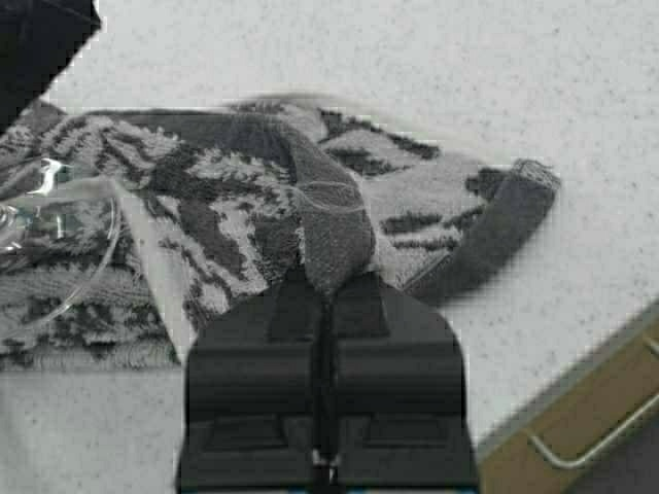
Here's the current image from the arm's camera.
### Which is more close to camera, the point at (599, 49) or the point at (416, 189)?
point at (416, 189)

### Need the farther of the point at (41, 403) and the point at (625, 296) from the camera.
point at (41, 403)

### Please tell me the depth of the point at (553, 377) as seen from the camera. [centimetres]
23.3

